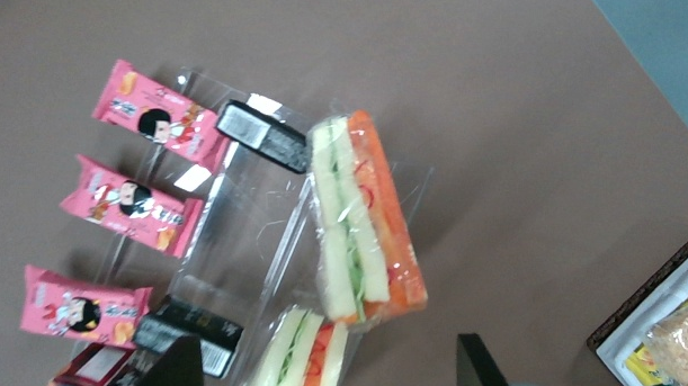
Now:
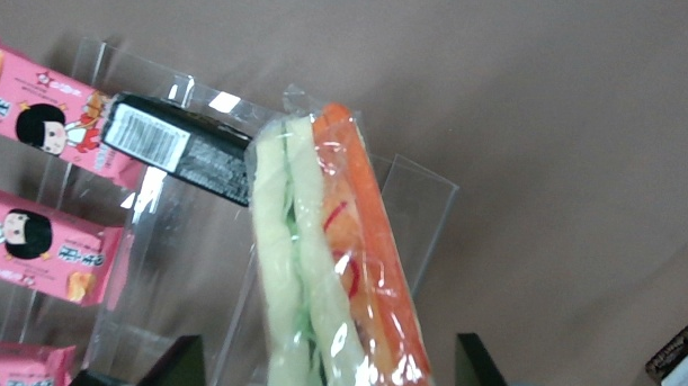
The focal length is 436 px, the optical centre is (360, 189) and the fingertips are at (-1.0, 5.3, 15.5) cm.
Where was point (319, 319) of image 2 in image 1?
[352, 216]
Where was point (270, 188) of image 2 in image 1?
[322, 154]
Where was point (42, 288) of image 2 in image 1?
[139, 238]
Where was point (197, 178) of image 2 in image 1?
[271, 153]
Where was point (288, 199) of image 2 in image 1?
[333, 160]
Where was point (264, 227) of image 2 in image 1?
[320, 173]
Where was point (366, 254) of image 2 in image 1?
[377, 187]
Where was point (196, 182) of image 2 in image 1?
[270, 156]
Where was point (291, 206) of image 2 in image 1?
[335, 163]
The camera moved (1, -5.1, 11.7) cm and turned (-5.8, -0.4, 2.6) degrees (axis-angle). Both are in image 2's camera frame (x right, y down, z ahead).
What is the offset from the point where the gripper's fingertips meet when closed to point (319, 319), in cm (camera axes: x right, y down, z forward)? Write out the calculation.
Same point in image 1: (352, 216)
Lens distortion: small
Without the rotation = (352, 216) rotated by (5.8, 0.4, -2.6) degrees = (355, 172)
Disparity in y = 172 - 319 = -147 px
Pixels from centre = 172 - 189 = -17 px
Depth = (focal length * move down - pixels from centre * move ahead) / disparity = (436 * (-5.1) - (-17) * 11.7) / (-147) = (-2223.6 - (-198.9)) / (-147) = -2024.7 / (-147) = 13.8 cm
Right of the camera = (x - centre x) * depth / focal length = (319 - 360) * 13.8 / 436 = -1.3 cm
Down from the camera = (y - centre y) * depth / focal length = (319 - 189) * 13.8 / 436 = 4.1 cm
From the fingertips = (right, down, depth) - fingertips = (-1.3, 4.1, 13.8) - (-1.0, 5.3, 15.5) = (-0.3, -1.2, -1.7) cm
Between the fingers? maybe
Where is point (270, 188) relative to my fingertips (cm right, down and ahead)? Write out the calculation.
Same point in image 1: (322, 154)
Lens distortion: small
Without the rotation = (322, 154) rotated by (5.8, 0.4, -2.6) degrees = (322, 111)
Disparity in y = 111 - 188 = -77 px
Pixels from centre = 111 - 189 = -78 px
Depth = (focal length * move down - pixels from centre * move ahead) / disparity = (436 * (-5.1) - (-78) * 11.7) / (-77) = (-2223.6 - (-912.6)) / (-77) = -1311 / (-77) = 17.0 cm
Right of the camera = (x - centre x) * depth / focal length = (270 - 360) * 17.0 / 436 = -3.5 cm
Down from the camera = (y - centre y) * depth / focal length = (188 - 189) * 17.0 / 436 = 0.0 cm
From the fingertips = (right, down, depth) - fingertips = (-3.5, 0.0, 17.0) - (-1.0, 5.3, 15.5) = (-2.5, -5.3, 1.5) cm
Between the fingers? no
